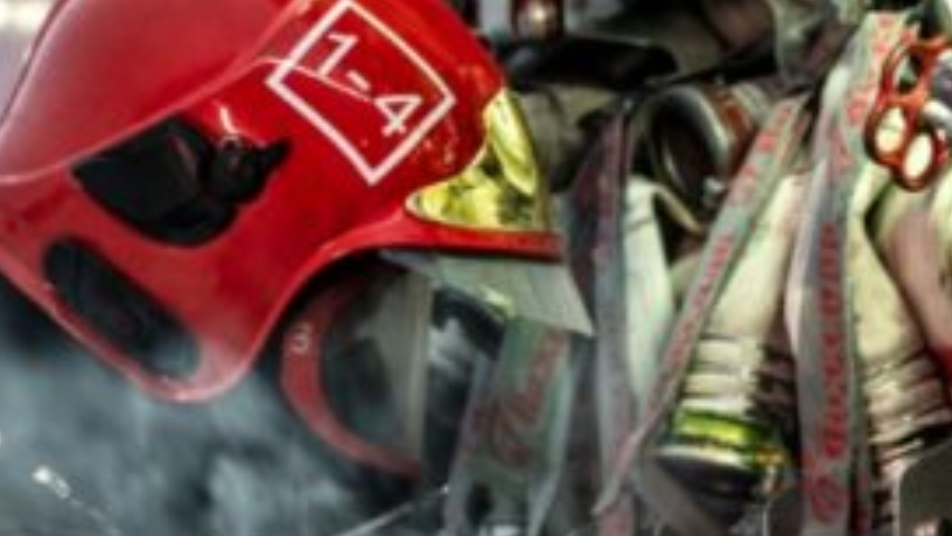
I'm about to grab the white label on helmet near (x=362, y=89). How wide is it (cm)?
Maybe 8.8 centimetres.

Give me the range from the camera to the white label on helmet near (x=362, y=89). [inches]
Looks like 61.3 inches.

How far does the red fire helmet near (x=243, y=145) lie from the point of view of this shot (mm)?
Its depth is about 1534 millimetres.

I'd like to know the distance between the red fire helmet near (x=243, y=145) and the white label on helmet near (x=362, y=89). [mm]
78 millimetres

